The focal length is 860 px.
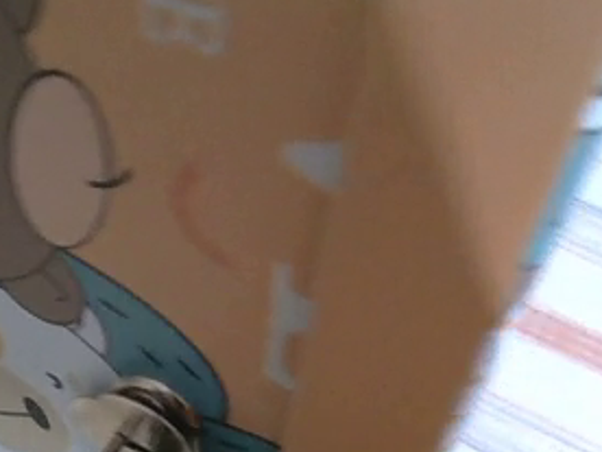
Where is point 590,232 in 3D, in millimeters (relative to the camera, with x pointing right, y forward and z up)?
(251, 773, -8)

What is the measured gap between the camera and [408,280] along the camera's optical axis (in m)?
0.068

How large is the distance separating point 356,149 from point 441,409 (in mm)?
25

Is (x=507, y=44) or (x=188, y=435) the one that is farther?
(x=188, y=435)

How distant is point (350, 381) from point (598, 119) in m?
0.031

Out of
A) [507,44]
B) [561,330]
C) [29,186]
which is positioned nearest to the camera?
[507,44]

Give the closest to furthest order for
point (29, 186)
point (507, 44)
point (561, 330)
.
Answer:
point (507, 44) < point (29, 186) < point (561, 330)

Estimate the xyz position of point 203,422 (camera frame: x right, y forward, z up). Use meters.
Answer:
(-0.010, 0.089, -0.021)

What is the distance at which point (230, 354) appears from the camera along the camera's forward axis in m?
0.081

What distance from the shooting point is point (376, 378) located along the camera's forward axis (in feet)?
0.245

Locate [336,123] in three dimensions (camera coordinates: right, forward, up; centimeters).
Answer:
(0.2, 6.3, 0.7)

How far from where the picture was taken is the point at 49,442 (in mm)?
111

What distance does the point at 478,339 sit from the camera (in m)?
0.068

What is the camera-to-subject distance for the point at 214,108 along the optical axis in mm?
66

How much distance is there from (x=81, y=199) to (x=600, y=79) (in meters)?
0.045

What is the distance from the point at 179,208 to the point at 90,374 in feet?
0.103

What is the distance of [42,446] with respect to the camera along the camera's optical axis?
11.2cm

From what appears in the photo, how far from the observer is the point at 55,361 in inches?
3.83

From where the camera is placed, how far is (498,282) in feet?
0.213

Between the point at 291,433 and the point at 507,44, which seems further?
the point at 291,433

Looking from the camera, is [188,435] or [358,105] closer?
[358,105]
